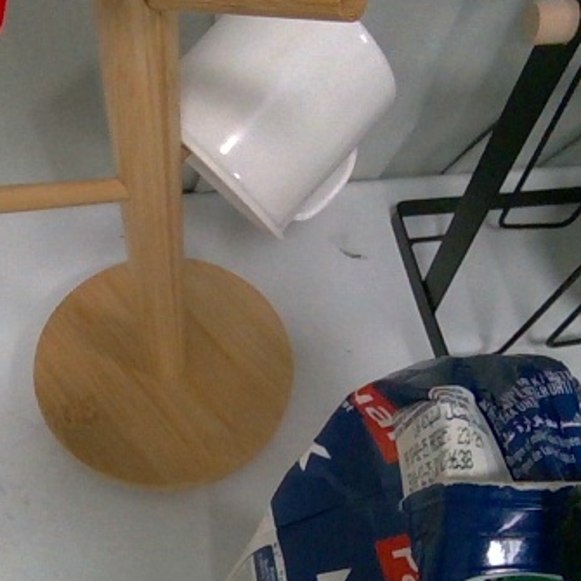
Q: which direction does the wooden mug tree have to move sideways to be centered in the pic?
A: right
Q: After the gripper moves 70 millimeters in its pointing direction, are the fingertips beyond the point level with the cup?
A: no
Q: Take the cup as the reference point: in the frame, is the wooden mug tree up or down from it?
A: down
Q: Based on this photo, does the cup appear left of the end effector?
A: no
